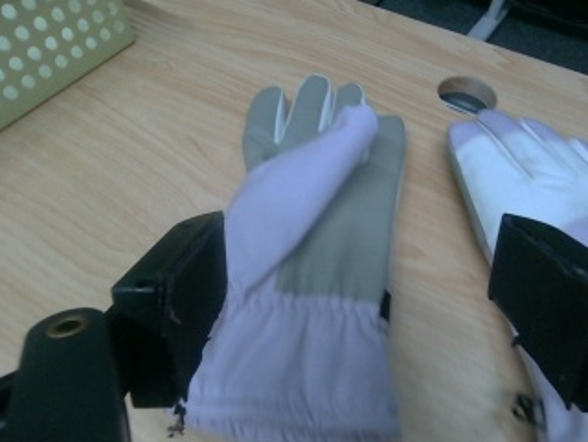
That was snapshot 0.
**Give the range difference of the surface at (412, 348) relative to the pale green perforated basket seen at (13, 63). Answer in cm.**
-8.0 centimetres

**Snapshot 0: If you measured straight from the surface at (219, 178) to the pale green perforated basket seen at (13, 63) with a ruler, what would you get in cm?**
16.7 centimetres

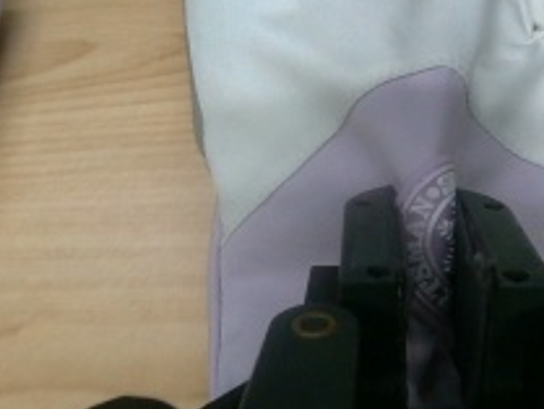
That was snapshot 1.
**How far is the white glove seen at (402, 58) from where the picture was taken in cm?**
8.9 centimetres

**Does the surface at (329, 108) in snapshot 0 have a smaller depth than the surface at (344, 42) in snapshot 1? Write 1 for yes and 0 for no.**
0

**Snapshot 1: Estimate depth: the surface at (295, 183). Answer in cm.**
9.7 centimetres

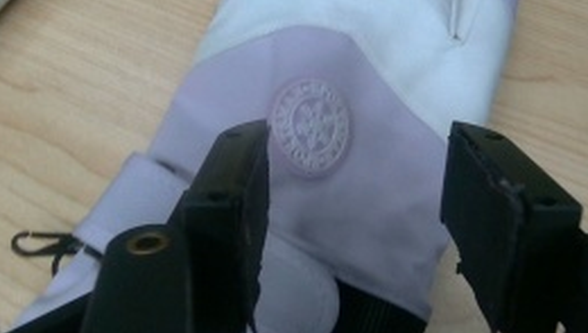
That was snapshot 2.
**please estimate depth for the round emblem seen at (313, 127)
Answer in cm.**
15.3 centimetres

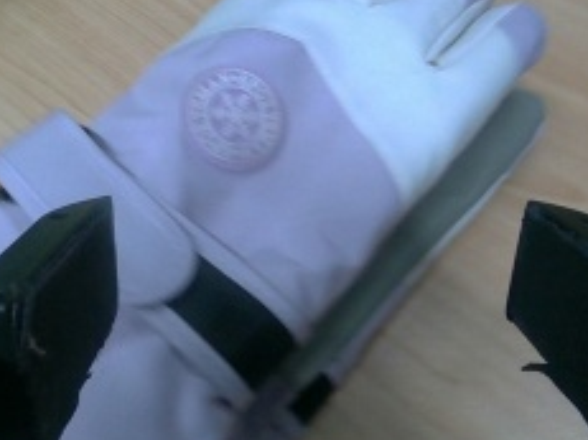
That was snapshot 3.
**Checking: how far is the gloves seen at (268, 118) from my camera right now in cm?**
15.8 centimetres

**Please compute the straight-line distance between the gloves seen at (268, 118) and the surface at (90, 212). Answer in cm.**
8.1 centimetres

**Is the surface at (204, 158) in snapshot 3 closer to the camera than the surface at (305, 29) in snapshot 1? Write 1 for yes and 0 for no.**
0

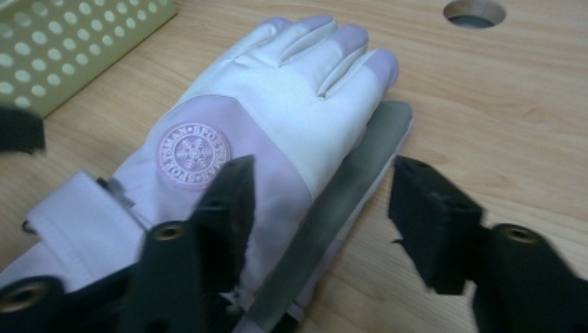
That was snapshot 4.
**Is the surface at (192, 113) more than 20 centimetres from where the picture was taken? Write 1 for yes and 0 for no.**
0

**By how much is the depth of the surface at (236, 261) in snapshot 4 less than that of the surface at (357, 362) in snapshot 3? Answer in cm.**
11.7 centimetres

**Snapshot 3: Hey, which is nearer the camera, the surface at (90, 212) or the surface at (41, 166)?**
the surface at (90, 212)

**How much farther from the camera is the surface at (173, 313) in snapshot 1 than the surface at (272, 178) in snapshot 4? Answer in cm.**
3.4 centimetres

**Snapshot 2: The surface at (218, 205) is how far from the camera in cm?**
7.3 centimetres

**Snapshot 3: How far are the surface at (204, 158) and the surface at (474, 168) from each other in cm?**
10.6 centimetres

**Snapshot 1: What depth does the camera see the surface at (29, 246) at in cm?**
17.3 centimetres

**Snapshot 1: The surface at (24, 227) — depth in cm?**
17.6 centimetres

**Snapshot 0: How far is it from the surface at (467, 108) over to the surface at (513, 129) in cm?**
6.9 centimetres

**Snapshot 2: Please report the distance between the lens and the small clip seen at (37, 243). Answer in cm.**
16.8 centimetres

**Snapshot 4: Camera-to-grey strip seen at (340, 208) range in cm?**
15.4 centimetres

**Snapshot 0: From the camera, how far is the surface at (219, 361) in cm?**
18.3 centimetres

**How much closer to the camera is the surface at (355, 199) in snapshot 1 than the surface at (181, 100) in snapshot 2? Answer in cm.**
7.0 centimetres

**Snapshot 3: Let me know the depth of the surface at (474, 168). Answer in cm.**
20.6 centimetres

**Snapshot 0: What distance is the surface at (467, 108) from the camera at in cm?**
32.0 centimetres

